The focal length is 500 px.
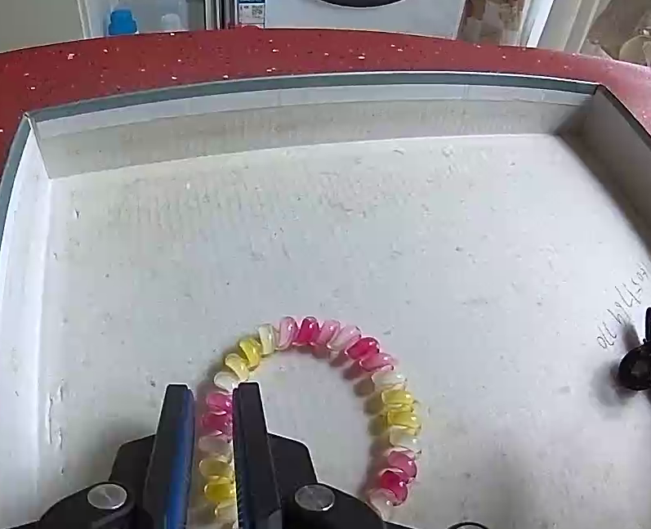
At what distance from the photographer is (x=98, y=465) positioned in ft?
0.409

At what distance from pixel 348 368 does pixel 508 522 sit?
0.233ft

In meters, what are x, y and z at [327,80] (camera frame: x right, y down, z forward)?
(0.003, -0.076, 0.200)

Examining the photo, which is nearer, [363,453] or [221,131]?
[363,453]

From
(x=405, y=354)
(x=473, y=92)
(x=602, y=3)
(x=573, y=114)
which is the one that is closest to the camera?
(x=405, y=354)

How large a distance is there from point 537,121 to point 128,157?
0.209m

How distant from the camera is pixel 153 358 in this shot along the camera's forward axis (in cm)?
14.9

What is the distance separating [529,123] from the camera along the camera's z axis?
0.818 feet

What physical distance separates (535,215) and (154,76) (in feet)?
0.685

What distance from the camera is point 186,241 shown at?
0.585 ft

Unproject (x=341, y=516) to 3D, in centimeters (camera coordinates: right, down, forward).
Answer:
(0.4, 3.9, 7.2)

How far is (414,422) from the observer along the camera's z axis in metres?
0.140

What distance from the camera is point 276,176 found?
20.6cm

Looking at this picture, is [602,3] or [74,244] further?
[602,3]

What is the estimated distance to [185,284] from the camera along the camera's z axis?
16.7cm

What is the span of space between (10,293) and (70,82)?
0.165m

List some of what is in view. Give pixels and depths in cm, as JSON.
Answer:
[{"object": "white tray", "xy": [291, 217], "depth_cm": 19.2}]

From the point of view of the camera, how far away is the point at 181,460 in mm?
86
